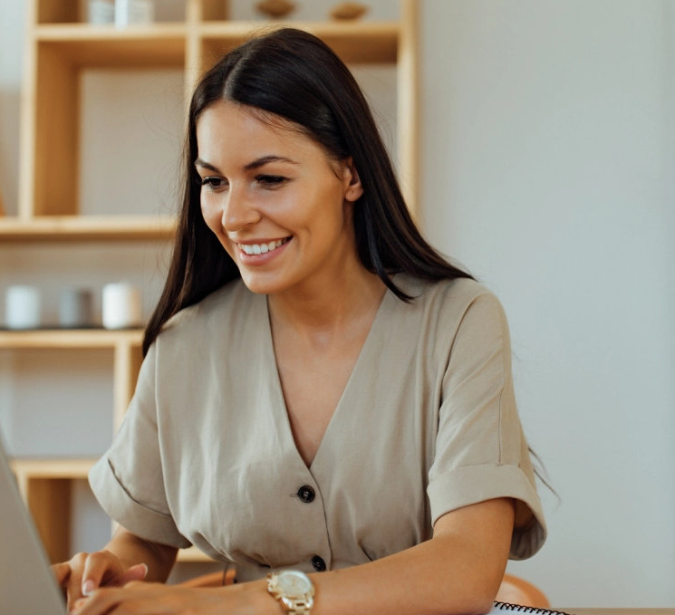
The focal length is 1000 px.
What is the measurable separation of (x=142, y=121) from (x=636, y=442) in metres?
1.61

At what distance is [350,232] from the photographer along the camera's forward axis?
1517 millimetres

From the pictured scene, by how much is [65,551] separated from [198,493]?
143cm

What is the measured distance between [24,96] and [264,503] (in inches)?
59.6

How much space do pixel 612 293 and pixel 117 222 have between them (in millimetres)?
1332

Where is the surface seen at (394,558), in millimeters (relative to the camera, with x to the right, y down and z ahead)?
(59, 262, 1053)

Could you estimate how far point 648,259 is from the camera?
2746 mm

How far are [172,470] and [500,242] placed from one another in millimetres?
1541

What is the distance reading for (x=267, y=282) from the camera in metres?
1.40

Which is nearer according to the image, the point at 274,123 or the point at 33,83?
the point at 274,123

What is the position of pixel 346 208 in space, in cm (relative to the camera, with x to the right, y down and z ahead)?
(1, -15, 151)

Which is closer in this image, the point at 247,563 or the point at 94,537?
the point at 247,563

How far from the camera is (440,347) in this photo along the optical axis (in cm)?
137

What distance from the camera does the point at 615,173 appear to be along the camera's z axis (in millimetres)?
2758

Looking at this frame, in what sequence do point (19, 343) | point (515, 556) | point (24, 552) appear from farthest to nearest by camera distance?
point (19, 343) → point (515, 556) → point (24, 552)

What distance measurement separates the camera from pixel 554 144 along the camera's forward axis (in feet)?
9.07

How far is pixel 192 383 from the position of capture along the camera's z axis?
147 cm

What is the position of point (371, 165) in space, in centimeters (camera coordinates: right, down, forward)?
(5, -20, 144)

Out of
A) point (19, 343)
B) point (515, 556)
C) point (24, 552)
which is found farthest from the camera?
point (19, 343)

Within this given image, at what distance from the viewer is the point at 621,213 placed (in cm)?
275

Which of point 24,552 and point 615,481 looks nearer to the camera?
point 24,552

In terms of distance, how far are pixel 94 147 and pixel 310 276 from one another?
4.96ft

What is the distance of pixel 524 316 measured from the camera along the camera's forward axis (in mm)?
2748
